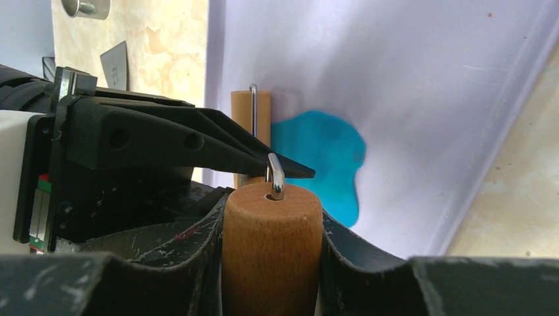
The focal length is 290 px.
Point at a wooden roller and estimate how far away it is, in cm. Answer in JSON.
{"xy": [272, 228], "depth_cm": 8.0}
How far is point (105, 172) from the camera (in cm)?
11.8
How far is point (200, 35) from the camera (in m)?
0.268
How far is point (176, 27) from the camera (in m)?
0.287
